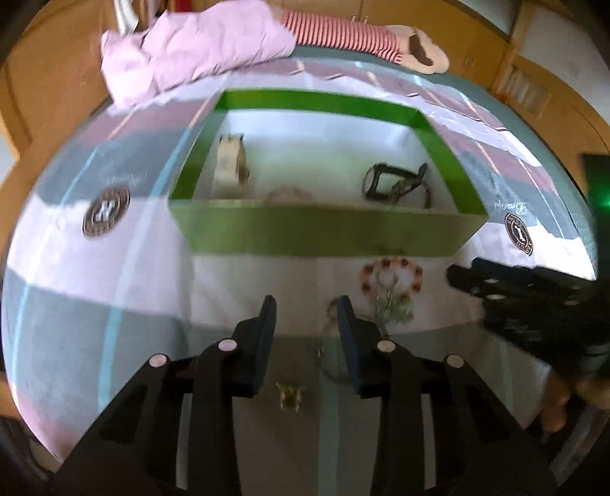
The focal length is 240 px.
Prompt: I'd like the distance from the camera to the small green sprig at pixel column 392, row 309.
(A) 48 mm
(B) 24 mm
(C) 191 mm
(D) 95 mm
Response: C

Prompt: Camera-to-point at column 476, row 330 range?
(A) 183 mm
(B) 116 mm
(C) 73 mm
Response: A

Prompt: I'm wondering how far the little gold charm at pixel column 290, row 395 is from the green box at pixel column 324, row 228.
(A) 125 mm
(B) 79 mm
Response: A

